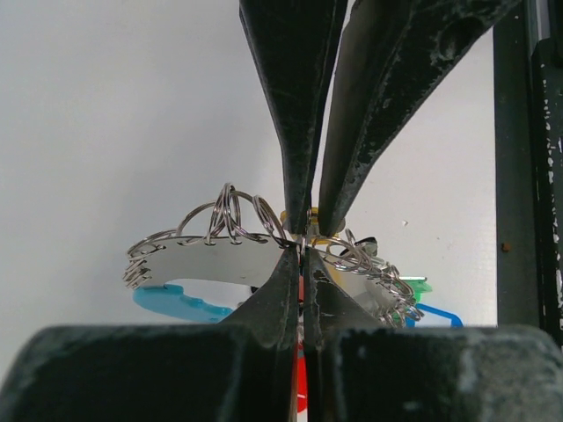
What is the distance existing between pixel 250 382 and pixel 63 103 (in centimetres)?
49.7

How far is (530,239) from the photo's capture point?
281 mm

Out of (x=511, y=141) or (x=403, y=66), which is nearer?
(x=403, y=66)

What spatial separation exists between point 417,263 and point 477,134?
0.132 meters

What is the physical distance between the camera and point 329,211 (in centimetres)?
12.1

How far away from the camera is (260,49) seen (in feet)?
0.252

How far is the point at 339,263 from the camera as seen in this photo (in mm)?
156

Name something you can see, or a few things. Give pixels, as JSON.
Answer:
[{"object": "keyring", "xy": [204, 264]}]

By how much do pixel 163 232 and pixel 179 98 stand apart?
268 mm

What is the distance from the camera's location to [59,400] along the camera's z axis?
31 mm

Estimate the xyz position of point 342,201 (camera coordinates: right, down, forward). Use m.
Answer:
(0.019, -0.003, 0.115)

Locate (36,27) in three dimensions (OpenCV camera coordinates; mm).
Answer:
(-319, -240, 517)

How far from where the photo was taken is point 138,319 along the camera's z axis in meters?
0.324

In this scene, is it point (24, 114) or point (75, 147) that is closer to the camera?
point (75, 147)

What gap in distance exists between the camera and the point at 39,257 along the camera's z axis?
37.1 centimetres

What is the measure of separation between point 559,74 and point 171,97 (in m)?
0.381

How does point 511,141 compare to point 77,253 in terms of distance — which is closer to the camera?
point 511,141

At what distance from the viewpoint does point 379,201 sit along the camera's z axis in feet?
1.043
